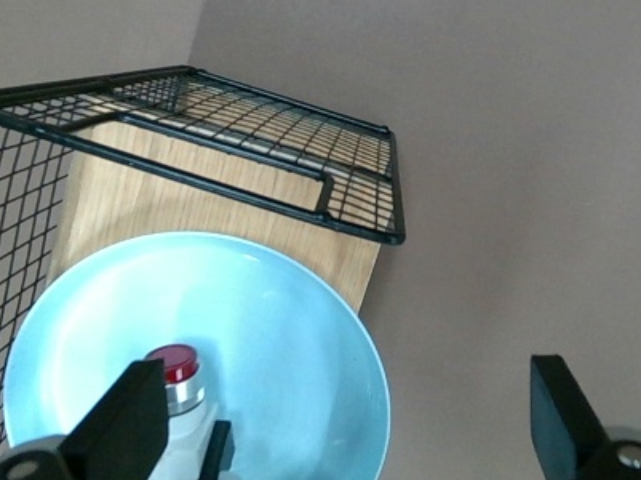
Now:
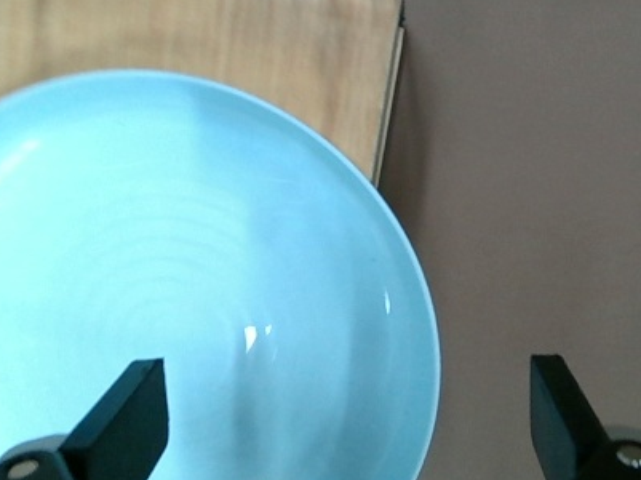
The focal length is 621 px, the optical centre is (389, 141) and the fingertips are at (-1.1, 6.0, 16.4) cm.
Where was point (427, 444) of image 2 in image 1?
[379, 471]
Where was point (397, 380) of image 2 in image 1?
[361, 434]
